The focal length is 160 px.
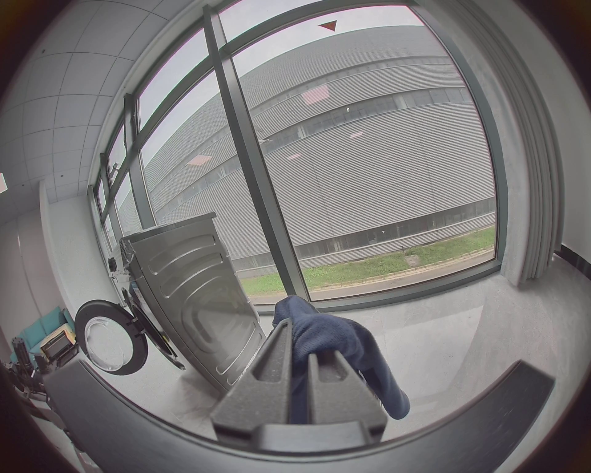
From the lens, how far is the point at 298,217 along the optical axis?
0.950 metres

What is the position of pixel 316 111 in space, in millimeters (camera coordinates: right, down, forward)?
(103, -650, 708)

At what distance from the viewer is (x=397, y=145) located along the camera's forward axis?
666 mm

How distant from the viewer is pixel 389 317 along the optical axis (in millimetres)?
793

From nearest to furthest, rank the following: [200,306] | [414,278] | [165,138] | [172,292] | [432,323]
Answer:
1. [172,292]
2. [200,306]
3. [432,323]
4. [414,278]
5. [165,138]

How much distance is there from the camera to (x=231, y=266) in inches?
26.96

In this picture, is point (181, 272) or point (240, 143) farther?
point (240, 143)

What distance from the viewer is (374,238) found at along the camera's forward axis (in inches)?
34.26

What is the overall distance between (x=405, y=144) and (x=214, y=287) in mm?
1116

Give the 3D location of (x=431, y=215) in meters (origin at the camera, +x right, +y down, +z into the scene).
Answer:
(0.757, -0.116, 0.735)

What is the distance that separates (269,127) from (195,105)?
30.89 inches

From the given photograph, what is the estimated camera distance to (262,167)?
0.871 meters

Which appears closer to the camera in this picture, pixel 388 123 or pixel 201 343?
pixel 201 343

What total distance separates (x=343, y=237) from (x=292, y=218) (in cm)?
32.1

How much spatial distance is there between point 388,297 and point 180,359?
1.108m

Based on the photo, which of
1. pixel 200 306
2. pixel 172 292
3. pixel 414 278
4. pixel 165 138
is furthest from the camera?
pixel 165 138

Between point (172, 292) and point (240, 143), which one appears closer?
point (172, 292)

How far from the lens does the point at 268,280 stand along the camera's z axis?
3.746 ft

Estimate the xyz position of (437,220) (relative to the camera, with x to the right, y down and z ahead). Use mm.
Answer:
(806, -89, 731)

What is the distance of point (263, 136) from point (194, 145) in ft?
2.118

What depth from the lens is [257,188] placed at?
0.820 m

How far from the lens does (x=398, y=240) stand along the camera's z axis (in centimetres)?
83.4

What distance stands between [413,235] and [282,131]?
950 mm
